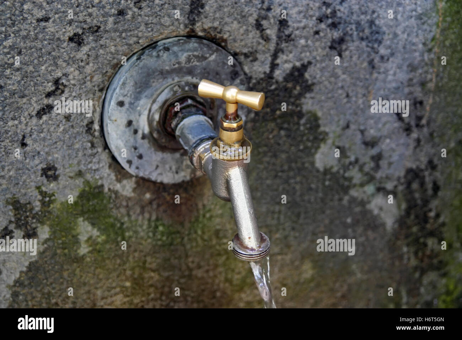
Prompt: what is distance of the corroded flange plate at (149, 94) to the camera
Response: 64.7 centimetres

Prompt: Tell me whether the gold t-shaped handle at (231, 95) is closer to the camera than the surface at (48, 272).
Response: yes

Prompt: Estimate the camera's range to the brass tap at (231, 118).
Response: 57.0 centimetres

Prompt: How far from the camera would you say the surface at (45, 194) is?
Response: 64.6 centimetres

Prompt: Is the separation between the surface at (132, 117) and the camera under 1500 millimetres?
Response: yes

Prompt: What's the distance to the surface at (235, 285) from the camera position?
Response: 78.2 centimetres

